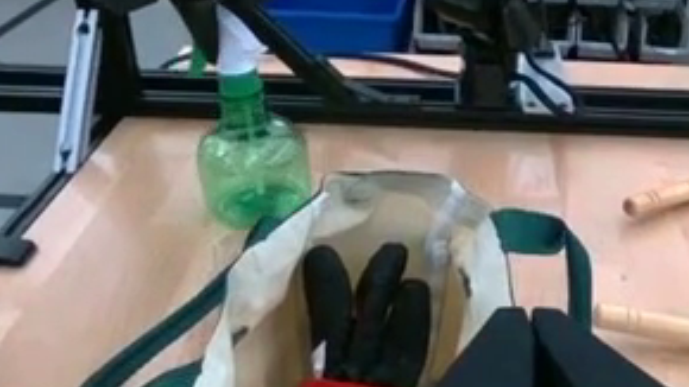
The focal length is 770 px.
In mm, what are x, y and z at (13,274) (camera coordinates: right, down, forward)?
(-234, 58, 583)

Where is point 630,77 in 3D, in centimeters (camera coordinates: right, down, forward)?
(31.7, -12.9, 81.6)

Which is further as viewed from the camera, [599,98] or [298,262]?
[599,98]

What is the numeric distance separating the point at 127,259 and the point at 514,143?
1.173 ft

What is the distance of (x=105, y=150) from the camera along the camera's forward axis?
0.74m

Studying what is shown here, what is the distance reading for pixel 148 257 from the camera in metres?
0.59

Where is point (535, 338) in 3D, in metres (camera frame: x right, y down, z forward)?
(0.023, 0.018, 0.091)

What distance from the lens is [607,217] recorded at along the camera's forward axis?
1.986 feet

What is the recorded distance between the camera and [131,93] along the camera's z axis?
789 millimetres

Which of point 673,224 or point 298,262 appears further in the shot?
point 673,224

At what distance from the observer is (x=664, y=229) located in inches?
23.12

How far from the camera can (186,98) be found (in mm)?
790

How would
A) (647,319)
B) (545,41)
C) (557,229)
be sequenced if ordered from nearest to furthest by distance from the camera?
(557,229) < (647,319) < (545,41)

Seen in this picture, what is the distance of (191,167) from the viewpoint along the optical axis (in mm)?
709

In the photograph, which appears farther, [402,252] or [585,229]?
[585,229]

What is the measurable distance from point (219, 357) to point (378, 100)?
47.9 cm

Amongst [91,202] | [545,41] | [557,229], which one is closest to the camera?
[557,229]

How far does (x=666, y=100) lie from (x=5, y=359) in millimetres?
620

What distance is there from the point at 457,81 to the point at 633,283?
29.4 cm

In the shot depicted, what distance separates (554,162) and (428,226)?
33.0 cm

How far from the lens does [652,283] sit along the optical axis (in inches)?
20.90

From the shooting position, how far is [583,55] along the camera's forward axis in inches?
90.35

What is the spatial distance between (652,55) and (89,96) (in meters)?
1.99
